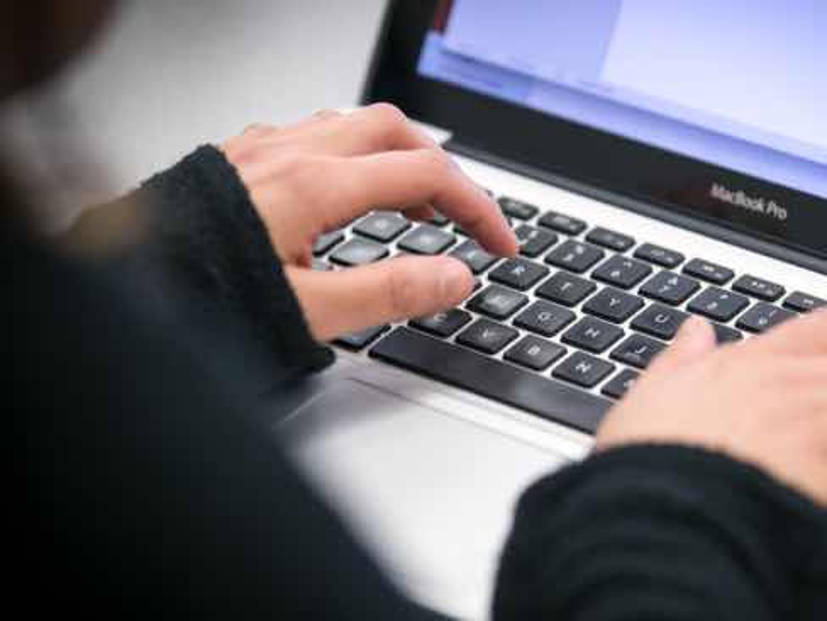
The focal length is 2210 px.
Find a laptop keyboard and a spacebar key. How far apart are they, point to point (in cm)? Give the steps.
Laptop keyboard: pixel (588, 319), depth ≈ 72.4 cm
Spacebar key: pixel (492, 379), depth ≈ 70.2 cm
Offset in the image plane ≈ 3.6 cm
Depth offset = 72.4 − 70.2 = 2.2 cm
Straight-line distance = √(offset in the image plane² + depth offset²) = √(3.6² + 2.2²) = 4.2 cm
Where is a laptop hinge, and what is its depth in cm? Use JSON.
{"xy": [758, 243], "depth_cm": 77.0}
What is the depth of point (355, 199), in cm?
72.5
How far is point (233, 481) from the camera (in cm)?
52.9
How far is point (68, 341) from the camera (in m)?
0.509
